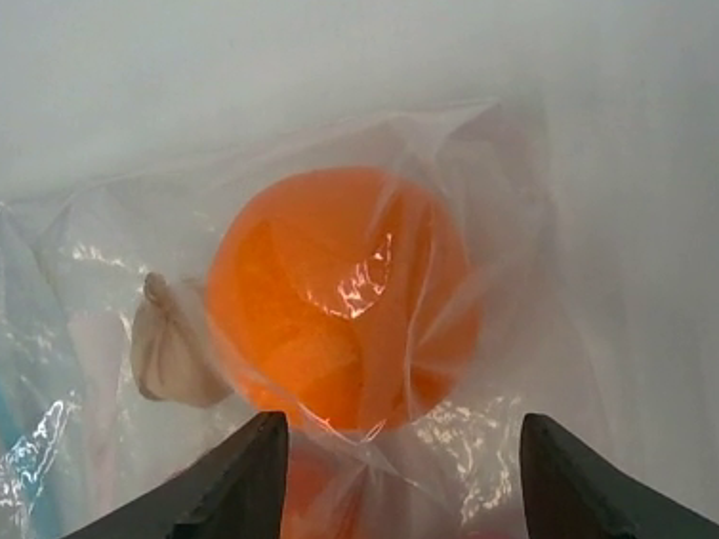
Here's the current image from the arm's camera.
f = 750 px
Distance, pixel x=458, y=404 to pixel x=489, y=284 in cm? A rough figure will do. The Euclidean distance from pixel x=458, y=404 to pixel x=489, y=284 measures 4 cm.
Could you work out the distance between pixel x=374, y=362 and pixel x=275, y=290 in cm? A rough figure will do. A straight line from pixel x=374, y=362 to pixel x=275, y=290 would be 3 cm long.
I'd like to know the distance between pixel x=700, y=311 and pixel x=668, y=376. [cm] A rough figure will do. Straight-line distance, pixel x=700, y=311 to pixel x=668, y=376: 2 cm.
